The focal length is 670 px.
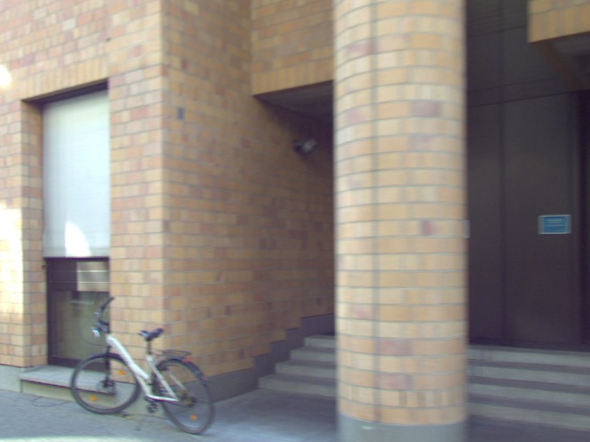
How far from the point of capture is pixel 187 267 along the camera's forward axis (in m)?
6.79

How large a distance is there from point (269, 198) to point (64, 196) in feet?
8.03

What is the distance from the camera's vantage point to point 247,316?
25.2 feet

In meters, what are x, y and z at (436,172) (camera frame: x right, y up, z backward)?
(1.03, 0.34, -5.26)

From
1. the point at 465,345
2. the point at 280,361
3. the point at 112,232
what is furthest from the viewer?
the point at 280,361

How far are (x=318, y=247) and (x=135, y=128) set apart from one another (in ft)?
11.5

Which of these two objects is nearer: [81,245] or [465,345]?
[465,345]

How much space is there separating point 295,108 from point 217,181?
1.96 metres

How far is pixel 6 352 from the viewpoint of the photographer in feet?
25.1

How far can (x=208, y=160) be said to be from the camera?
7.18 metres

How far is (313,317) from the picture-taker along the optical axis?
9.10 m

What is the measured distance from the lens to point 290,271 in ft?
28.2

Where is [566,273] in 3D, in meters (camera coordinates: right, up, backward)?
(3.11, -0.61, -8.41)

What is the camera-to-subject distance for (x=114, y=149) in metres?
6.80

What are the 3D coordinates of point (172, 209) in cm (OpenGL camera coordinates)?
(-123, 12, -663)

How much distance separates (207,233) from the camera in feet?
23.4

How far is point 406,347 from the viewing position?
513 cm

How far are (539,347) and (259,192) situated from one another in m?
3.49

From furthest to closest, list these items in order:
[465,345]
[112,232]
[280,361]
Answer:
[280,361]
[112,232]
[465,345]

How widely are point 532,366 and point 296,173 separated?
11.5ft

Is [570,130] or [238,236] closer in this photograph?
[238,236]

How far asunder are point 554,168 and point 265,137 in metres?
3.40
